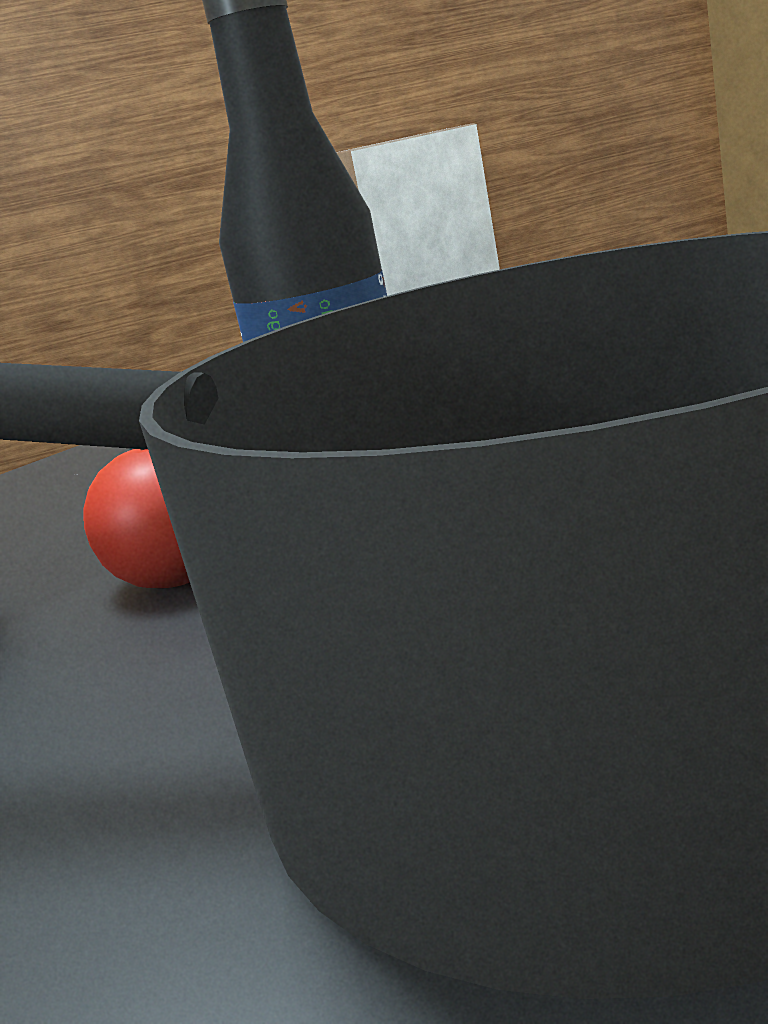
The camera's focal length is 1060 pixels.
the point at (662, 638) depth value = 17 cm
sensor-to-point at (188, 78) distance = 262 cm
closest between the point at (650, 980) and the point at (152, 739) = the point at (650, 980)
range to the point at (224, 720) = 34 cm
